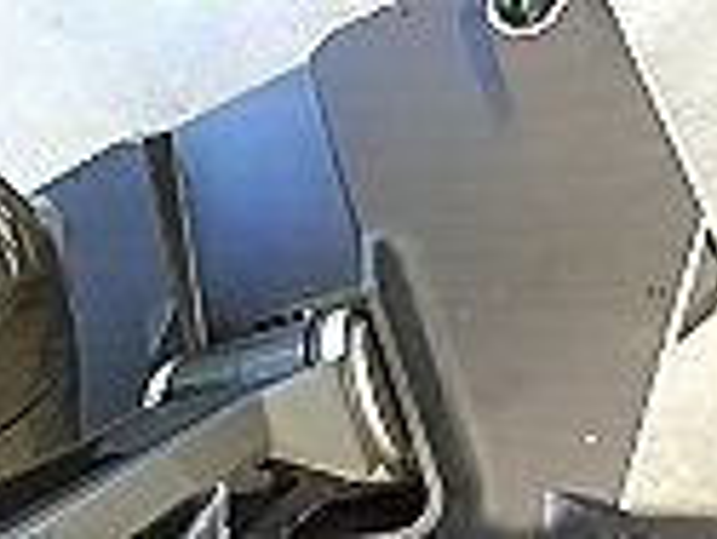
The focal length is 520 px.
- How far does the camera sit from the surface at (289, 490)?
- about 0.290 m
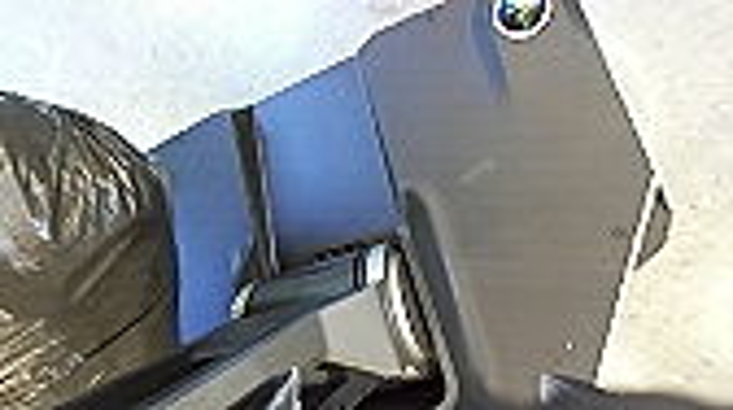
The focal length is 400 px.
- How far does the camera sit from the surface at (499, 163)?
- about 0.422 m
